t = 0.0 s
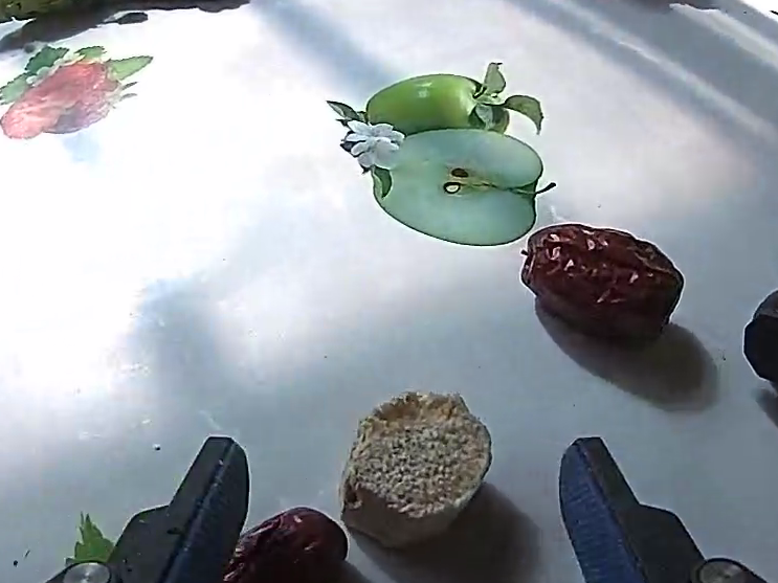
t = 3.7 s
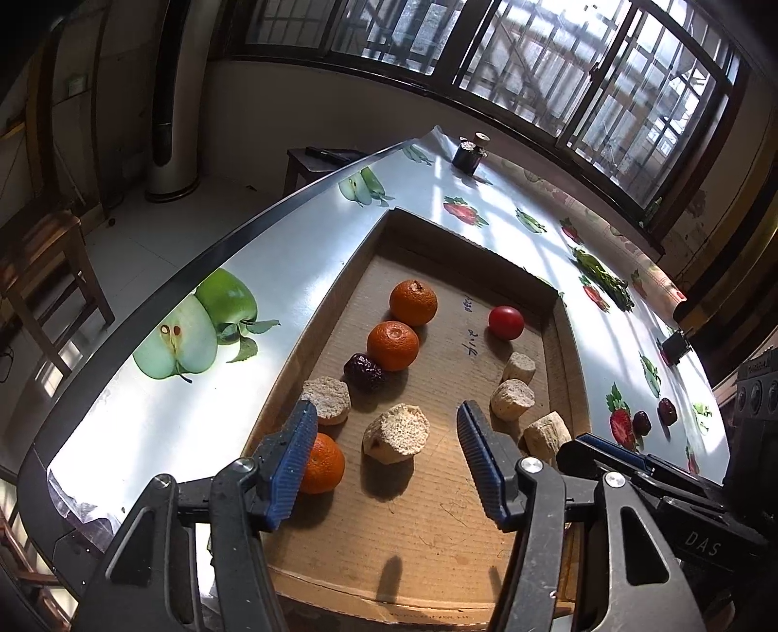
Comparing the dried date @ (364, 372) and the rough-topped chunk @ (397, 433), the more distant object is the dried date.
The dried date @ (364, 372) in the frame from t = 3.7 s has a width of 2.4cm.
